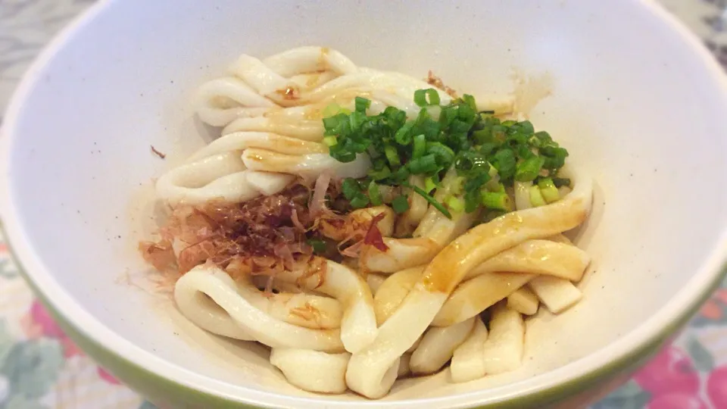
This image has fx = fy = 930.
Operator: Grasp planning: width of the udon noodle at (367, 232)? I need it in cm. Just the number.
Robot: 11.9
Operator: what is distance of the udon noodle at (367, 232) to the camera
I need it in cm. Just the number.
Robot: 24.9
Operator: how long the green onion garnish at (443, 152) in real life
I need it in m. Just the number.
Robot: 0.071
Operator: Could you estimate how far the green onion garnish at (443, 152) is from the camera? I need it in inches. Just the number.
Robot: 10.1
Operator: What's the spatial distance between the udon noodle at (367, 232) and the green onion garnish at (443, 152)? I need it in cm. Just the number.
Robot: 3.1
